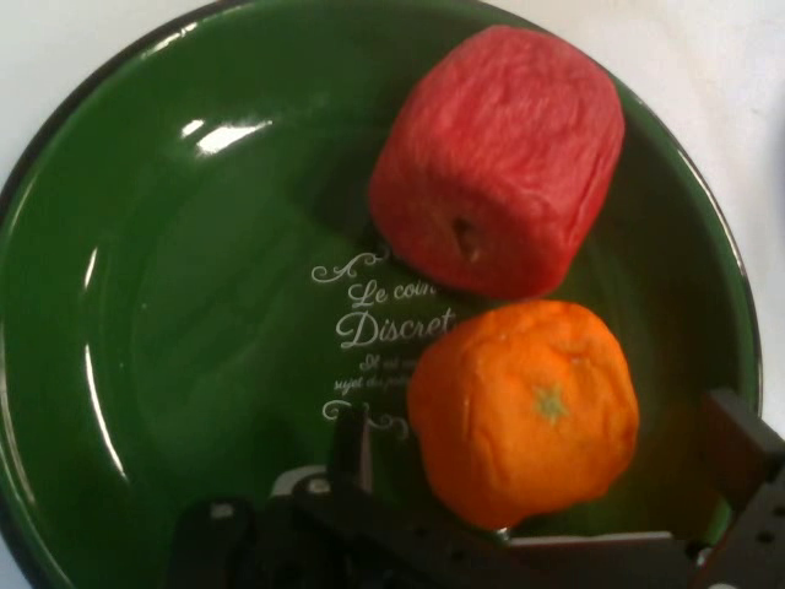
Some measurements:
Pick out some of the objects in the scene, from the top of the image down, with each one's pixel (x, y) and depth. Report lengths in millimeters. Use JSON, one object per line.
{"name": "red wrinkled fruit", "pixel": [490, 178], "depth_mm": 193}
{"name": "green plate", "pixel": [196, 279], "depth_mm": 234}

